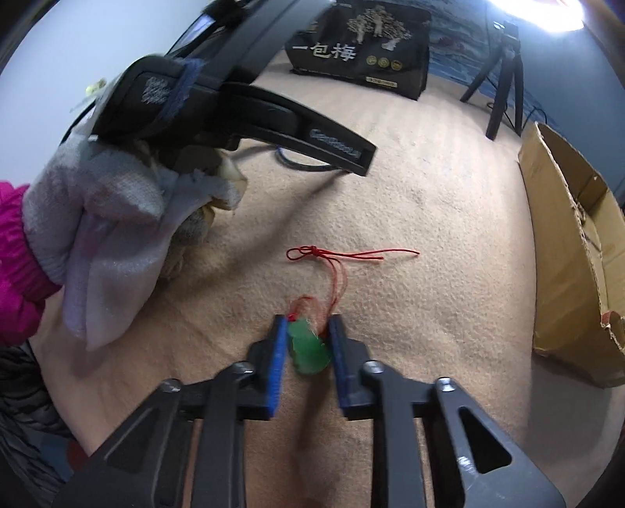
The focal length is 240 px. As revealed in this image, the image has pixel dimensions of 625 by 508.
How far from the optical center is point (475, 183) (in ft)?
0.558

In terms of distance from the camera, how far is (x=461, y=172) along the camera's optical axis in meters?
0.177

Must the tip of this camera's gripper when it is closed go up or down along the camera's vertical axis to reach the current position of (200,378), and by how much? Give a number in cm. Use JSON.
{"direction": "down", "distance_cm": 2.8}

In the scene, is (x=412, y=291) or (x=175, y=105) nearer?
(x=175, y=105)

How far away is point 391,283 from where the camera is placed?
0.130m

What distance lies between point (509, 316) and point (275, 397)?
0.147 m

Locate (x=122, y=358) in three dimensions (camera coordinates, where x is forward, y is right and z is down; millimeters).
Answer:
(114, -123, 65)

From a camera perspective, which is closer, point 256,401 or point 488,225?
point 256,401

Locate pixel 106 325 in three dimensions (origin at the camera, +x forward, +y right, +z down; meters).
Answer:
(0.090, -0.106, 0.035)

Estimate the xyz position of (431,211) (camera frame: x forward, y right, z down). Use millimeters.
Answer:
(154, 89, -35)

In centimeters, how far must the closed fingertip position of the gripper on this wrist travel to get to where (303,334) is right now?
1.4

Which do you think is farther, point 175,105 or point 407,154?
point 407,154

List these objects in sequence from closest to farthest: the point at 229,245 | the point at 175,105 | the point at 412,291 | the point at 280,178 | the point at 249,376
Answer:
the point at 175,105, the point at 249,376, the point at 412,291, the point at 229,245, the point at 280,178

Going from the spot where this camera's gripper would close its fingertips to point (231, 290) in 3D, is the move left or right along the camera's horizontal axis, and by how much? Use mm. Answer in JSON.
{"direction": "left", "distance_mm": 46}

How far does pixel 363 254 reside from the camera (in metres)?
0.139

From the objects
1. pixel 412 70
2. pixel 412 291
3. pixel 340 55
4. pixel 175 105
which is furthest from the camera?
pixel 340 55

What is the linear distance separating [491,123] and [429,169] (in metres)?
0.194

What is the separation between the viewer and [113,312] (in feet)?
0.302

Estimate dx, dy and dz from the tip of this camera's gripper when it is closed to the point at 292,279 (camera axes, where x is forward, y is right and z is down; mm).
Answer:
(6, -9, -25)

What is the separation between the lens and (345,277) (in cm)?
13.3

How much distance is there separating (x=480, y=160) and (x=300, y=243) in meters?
0.216

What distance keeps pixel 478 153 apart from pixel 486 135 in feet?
0.269

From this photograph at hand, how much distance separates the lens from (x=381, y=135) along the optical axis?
0.673 feet

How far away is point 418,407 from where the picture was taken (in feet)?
0.207

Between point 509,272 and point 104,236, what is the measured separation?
0.777 feet

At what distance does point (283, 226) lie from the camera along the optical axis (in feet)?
0.504
